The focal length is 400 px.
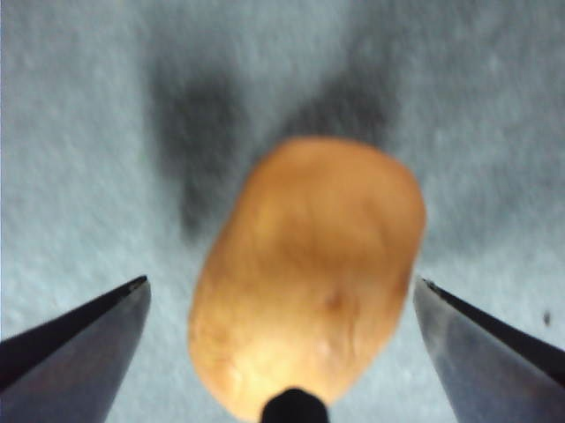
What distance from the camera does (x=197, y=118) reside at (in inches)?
5.38

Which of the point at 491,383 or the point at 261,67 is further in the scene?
the point at 261,67

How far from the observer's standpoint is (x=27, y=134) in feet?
0.470

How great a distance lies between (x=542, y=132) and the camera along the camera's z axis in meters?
0.130

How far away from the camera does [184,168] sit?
0.469ft

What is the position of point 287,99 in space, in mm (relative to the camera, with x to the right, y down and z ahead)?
(-1, -37, 132)

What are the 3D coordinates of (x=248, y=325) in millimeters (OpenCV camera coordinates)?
(-10, 29, 100)

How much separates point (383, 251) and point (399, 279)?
0.010 meters

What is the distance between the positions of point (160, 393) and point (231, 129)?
0.124 metres

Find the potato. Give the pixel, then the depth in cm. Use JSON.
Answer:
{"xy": [309, 274], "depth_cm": 9.7}

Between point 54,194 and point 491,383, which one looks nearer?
point 491,383

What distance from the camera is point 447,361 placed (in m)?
0.114

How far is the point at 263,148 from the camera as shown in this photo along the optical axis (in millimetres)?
138

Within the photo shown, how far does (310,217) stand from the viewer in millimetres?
99

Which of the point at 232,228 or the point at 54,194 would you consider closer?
the point at 232,228

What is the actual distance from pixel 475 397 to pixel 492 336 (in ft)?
0.062

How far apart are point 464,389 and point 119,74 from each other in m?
0.142

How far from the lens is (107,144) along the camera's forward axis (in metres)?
0.142
